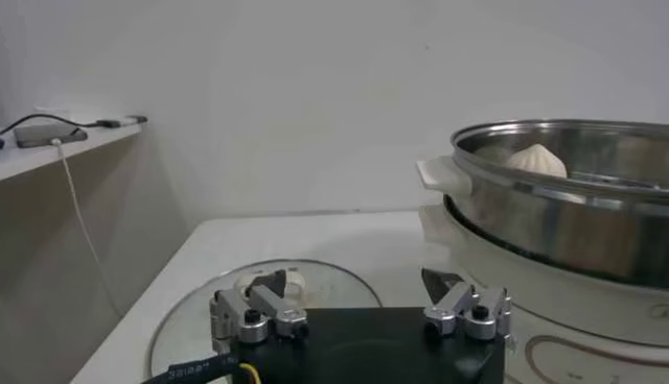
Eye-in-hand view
### quick q: point <345, 160> under 470 mm from the cam? (yes/no)
No

### Need depth of point <28, 349> from the camera. Tell me briefly.
I'd estimate 877 mm.

### Work out whether point <541, 63> or point <467, 261> is the more distant one. Tell me briefly.
That's point <541, 63>.

### How far is point <50, 99> from me, looking through this camera? Tell me briefly.
I'd estimate 660 mm.

### I'd like the distance from the camera to point <534, 68>. Tell me briefly.
I'd say 636 mm.

